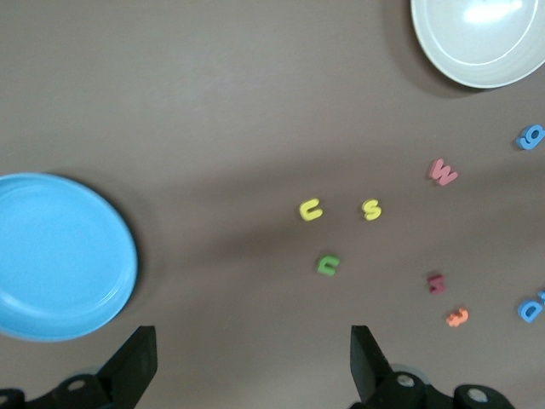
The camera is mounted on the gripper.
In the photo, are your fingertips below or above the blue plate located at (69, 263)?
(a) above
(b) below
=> b
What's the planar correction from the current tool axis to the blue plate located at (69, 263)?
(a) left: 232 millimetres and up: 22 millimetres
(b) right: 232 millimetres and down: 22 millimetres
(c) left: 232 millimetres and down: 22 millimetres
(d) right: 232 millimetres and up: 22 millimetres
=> c
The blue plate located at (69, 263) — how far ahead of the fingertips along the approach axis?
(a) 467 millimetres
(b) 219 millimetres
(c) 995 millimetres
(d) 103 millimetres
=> b
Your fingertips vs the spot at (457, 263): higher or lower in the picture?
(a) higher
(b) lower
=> b
